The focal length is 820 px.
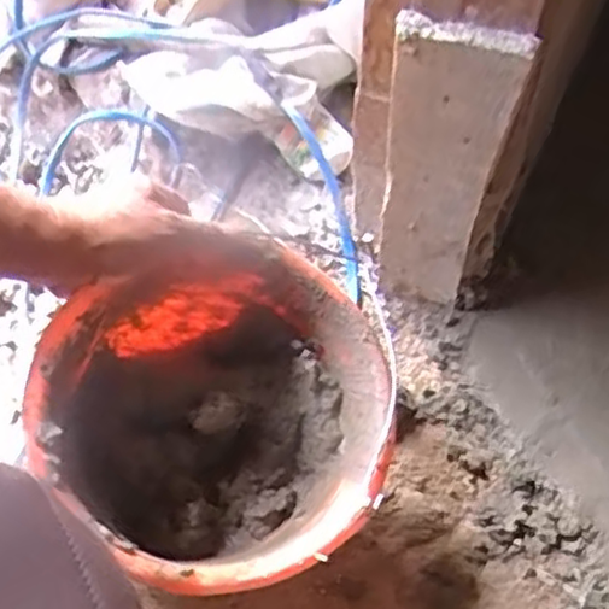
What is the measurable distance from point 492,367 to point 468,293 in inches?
2.75

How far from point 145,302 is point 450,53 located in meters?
0.268

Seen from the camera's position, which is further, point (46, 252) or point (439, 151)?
point (439, 151)

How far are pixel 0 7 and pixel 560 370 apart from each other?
692 mm

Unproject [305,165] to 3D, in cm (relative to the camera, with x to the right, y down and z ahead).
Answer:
(0.1, -13.6, 82.0)

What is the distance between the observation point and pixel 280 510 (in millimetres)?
588

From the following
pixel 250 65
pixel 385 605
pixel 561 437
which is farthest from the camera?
pixel 250 65

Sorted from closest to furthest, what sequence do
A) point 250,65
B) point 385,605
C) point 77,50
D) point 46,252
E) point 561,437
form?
point 46,252
point 385,605
point 561,437
point 250,65
point 77,50

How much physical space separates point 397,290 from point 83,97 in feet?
1.404

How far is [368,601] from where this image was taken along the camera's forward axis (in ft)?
2.029

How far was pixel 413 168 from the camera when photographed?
2.150 ft

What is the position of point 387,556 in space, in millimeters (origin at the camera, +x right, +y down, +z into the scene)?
(67, 202, 642)

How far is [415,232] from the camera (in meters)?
0.707

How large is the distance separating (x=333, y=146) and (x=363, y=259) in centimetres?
13.3

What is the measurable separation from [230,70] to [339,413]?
0.373 meters

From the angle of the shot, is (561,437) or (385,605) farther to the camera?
(561,437)

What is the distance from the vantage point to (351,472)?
0.576m

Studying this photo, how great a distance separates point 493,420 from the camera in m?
0.701

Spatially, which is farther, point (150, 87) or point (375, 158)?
point (150, 87)

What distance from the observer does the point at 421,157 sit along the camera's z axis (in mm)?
640

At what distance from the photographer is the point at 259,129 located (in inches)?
33.01

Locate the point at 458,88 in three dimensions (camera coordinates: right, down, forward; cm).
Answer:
(10.5, -14.6, 56.9)

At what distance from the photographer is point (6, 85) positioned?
942mm
